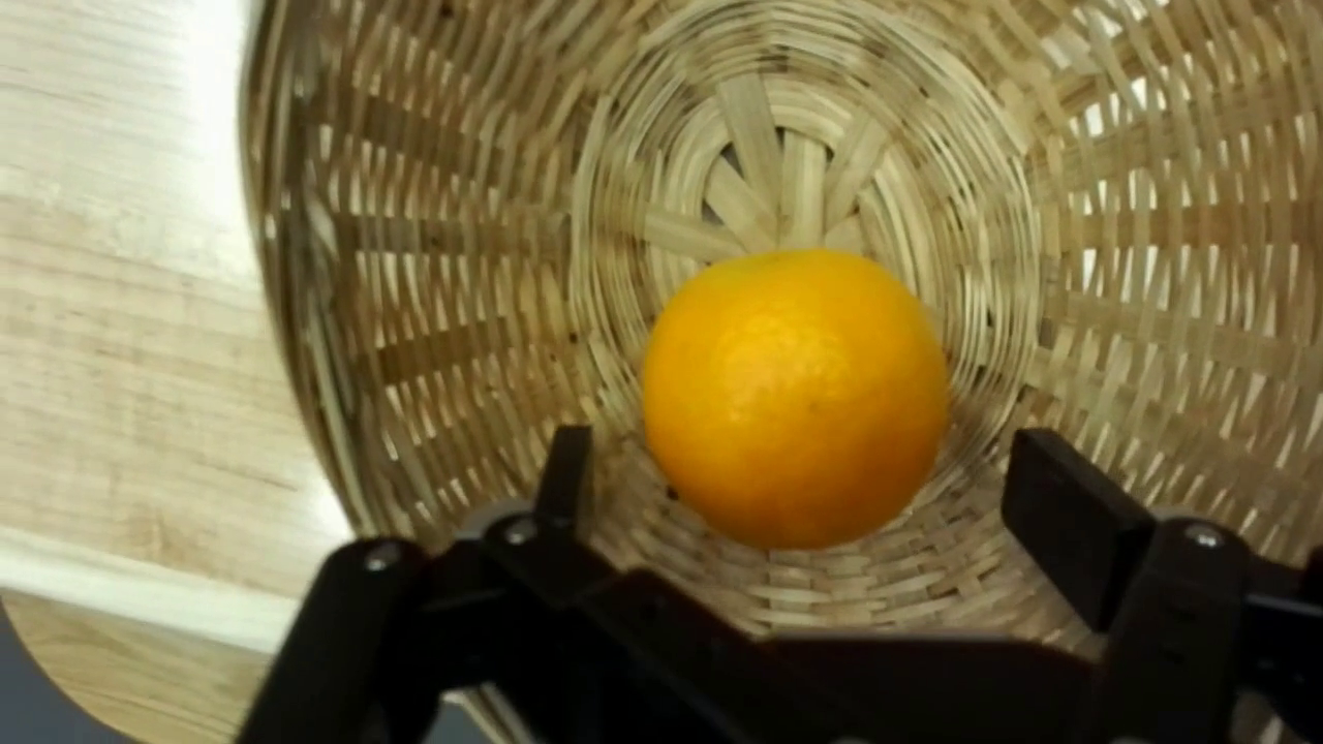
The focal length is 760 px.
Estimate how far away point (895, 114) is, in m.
0.155
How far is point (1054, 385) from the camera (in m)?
0.156
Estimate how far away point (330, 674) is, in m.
0.084
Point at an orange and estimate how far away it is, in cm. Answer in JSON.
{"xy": [796, 397], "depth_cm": 11.8}
